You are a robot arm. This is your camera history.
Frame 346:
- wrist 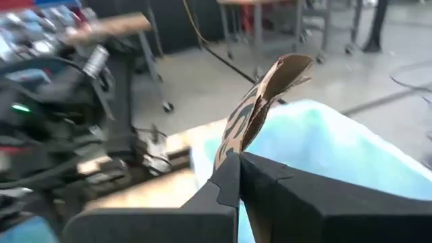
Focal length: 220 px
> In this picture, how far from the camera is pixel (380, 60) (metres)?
~3.0 m
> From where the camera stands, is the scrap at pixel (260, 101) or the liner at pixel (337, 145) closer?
the scrap
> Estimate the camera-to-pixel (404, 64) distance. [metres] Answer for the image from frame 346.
~2.8 m
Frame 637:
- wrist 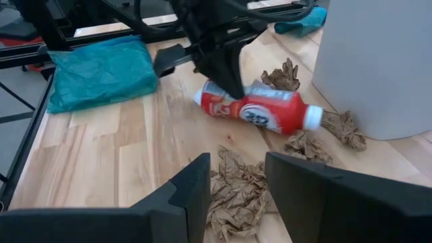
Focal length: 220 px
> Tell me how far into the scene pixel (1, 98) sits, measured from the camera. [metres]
~1.7 m
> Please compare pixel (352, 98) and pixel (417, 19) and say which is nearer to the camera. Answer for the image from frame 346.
pixel (352, 98)
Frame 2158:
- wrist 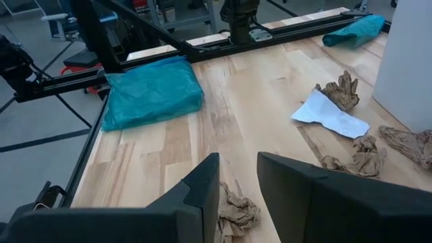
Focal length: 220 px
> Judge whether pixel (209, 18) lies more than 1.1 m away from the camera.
yes
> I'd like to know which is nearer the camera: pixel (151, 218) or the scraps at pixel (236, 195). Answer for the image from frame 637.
pixel (151, 218)
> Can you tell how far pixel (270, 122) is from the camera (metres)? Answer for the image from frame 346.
~0.3 m
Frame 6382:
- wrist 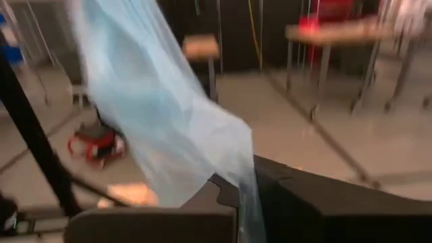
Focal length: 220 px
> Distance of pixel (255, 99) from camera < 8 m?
yes
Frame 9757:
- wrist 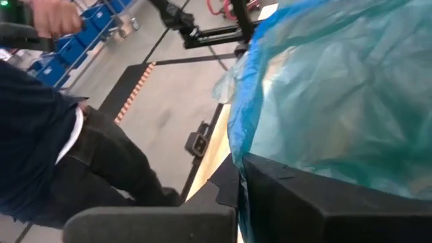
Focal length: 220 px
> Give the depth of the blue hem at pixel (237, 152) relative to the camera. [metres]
~0.1 m
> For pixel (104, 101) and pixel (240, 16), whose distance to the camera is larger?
pixel (104, 101)
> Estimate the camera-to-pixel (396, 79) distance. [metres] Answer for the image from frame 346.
~2.5 m
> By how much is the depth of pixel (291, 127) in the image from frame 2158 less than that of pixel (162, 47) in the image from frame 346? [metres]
4.1 m
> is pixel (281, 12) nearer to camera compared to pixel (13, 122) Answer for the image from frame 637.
yes
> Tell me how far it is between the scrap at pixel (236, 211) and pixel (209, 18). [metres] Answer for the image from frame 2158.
~2.4 m
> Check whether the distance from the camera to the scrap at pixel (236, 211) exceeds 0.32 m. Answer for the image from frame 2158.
no
